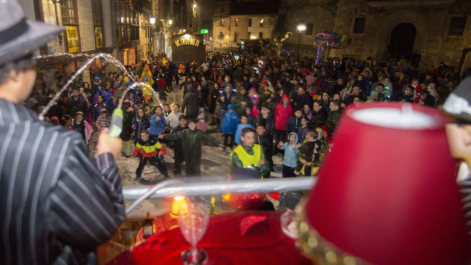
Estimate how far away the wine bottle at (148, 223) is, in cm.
299.4
